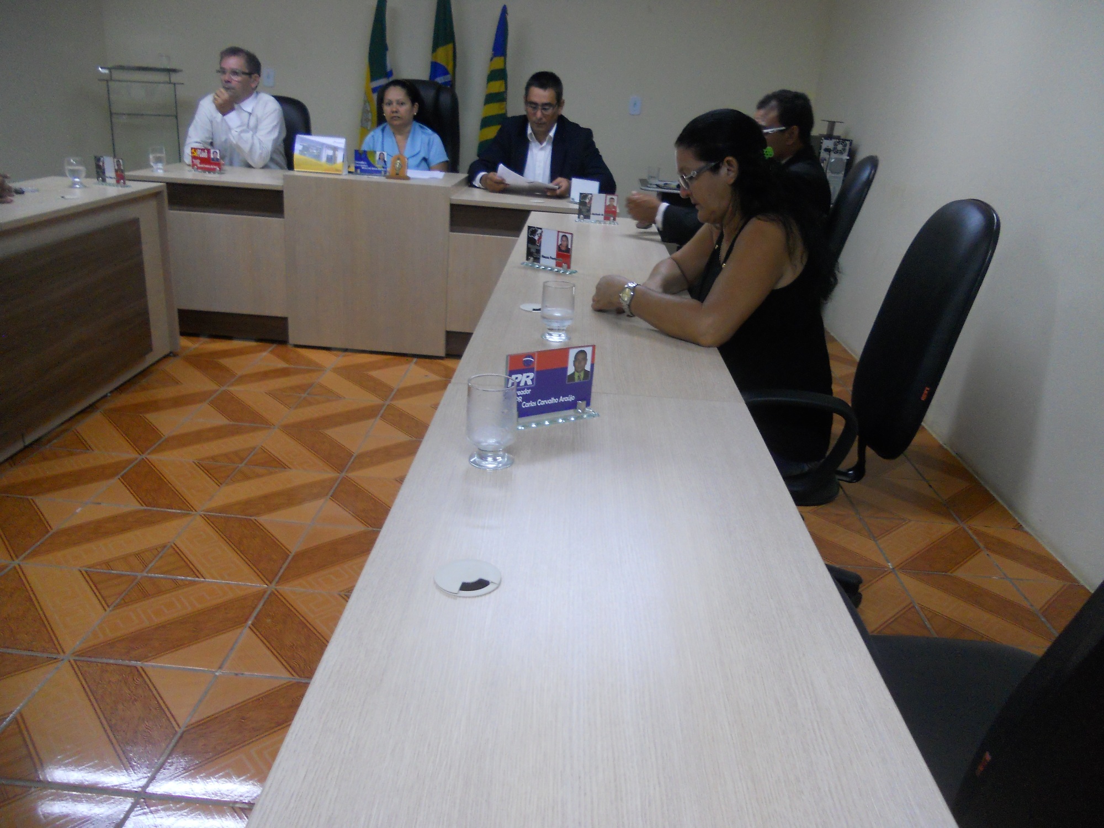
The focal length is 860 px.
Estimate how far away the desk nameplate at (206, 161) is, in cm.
395.3
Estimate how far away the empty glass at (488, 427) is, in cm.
124.4
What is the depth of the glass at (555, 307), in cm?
188.2
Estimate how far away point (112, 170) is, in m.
3.698
